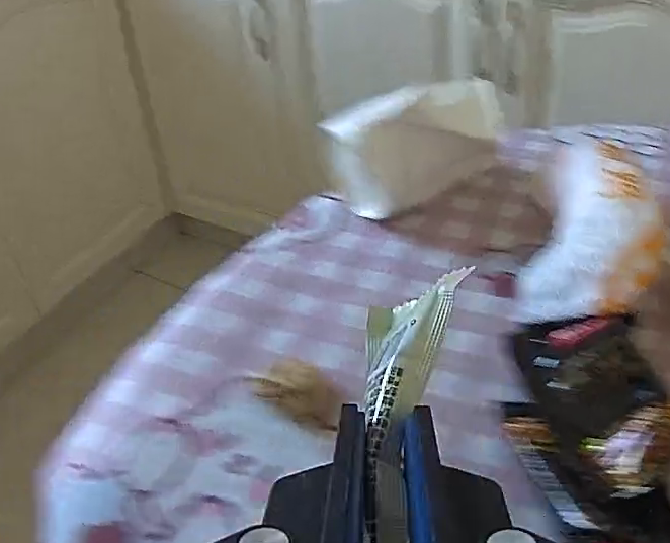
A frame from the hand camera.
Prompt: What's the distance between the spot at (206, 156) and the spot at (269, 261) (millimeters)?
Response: ~1116 mm

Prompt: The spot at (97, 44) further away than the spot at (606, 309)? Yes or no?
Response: yes

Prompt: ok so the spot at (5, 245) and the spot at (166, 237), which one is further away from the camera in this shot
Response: the spot at (166, 237)

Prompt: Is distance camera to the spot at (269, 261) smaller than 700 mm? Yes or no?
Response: yes

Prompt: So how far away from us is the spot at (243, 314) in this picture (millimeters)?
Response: ~278 mm

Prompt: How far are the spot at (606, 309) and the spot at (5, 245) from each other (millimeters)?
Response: ~1214 mm

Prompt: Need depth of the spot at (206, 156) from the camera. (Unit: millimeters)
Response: ~1363 mm

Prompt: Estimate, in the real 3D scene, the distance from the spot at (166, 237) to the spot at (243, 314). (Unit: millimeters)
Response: ~1353 mm

